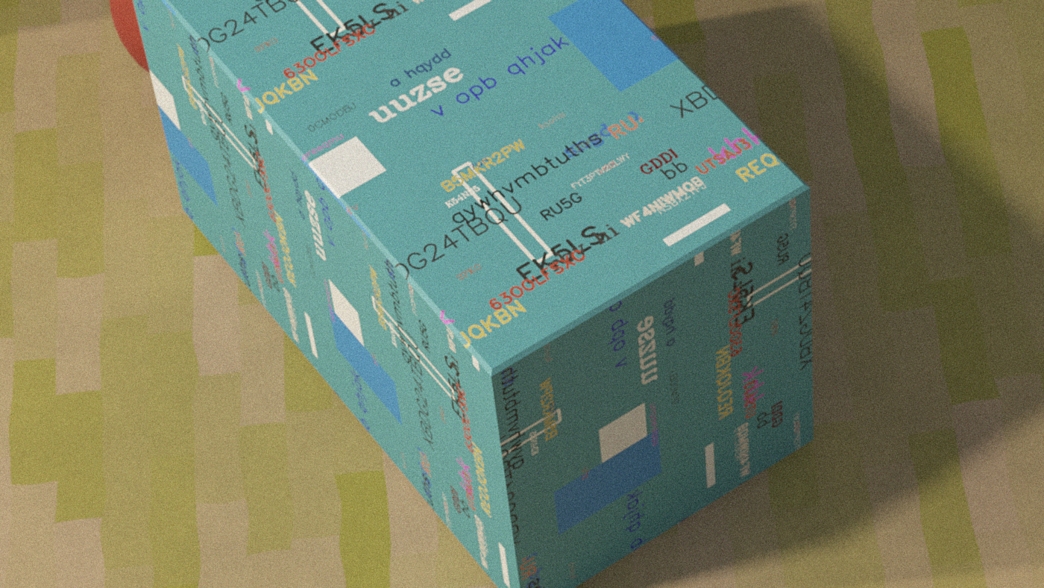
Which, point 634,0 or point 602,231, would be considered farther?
point 634,0

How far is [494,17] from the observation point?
2.145 ft

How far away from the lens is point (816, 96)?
29.20 inches

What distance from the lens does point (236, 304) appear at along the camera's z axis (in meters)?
0.718

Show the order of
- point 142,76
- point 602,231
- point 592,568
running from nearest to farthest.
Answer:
1. point 602,231
2. point 592,568
3. point 142,76

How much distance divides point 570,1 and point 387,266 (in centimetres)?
6.9

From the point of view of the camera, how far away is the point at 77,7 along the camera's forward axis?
77.5cm

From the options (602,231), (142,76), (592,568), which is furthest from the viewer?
(142,76)

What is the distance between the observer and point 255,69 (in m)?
0.650

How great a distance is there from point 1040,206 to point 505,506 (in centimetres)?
15.1

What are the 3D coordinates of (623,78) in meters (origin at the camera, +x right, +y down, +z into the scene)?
(0.019, -0.040, 0.642)

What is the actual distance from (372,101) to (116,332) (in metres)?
0.103

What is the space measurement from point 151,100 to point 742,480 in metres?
0.168

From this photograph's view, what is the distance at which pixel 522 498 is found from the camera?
634 millimetres

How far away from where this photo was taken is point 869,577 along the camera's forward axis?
66.4cm

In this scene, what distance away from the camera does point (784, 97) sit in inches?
29.22

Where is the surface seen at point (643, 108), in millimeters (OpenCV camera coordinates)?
(23, -35, 637)

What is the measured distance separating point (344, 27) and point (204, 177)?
65mm

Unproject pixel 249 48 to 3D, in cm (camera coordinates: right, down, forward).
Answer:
(-5.2, -4.7, 65.4)

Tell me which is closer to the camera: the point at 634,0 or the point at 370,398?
the point at 370,398

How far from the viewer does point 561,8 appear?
25.74 inches

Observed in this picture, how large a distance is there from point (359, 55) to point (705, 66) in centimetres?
12.2
